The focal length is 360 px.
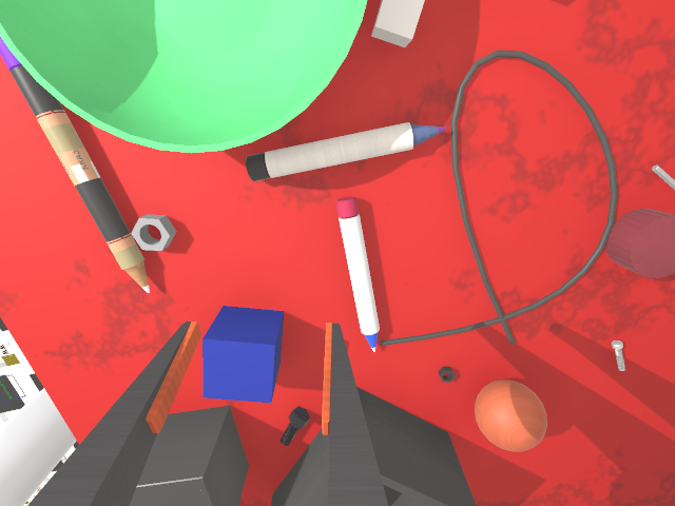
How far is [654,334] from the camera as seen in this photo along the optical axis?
24.9 centimetres

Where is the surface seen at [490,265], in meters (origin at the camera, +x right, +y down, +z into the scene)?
(0.097, 0.008, 0.231)

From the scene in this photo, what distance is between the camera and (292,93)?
170 millimetres

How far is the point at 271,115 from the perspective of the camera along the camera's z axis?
16.7 centimetres

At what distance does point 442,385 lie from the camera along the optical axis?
260 millimetres

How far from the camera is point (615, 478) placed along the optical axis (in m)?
0.292

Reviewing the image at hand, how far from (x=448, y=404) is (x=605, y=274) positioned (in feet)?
0.449

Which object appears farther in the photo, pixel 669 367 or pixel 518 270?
pixel 669 367

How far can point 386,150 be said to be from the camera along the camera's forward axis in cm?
19.5

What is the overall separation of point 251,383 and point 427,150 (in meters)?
0.168

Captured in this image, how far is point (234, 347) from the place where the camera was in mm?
202

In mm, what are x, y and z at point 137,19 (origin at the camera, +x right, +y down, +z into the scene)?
(-99, -116, 181)

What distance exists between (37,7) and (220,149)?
3.85 inches

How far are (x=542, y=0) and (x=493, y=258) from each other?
140 millimetres

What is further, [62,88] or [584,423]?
[584,423]

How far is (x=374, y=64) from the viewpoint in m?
0.193

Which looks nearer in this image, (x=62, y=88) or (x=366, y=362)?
(x=62, y=88)
